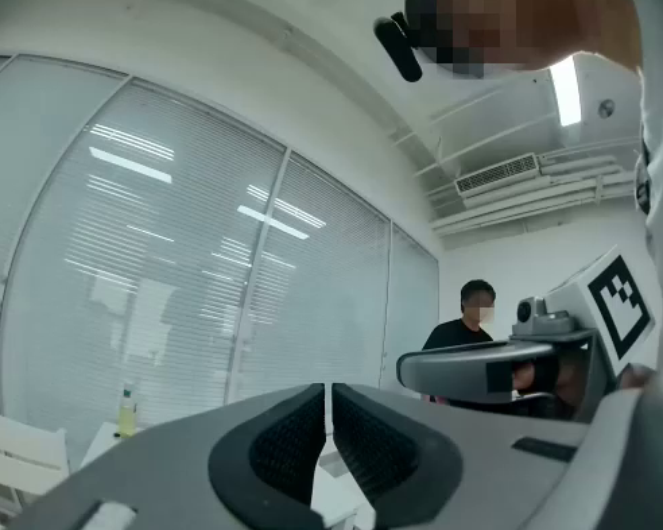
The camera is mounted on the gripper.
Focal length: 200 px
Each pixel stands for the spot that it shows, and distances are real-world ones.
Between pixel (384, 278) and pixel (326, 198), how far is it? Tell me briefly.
Looks like 2.5 ft.
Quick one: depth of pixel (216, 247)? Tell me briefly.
Maybe 2.9 ft.
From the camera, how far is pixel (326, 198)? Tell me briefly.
Its depth is about 4.5 ft.
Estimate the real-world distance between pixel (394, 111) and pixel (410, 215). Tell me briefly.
Roughly 3.7 ft in a straight line.
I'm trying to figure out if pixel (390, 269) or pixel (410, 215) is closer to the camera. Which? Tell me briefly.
pixel (390, 269)
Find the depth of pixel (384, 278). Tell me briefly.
About 5.3 ft.
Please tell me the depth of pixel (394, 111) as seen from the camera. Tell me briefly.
The camera is 6.2 ft from pixel (394, 111).
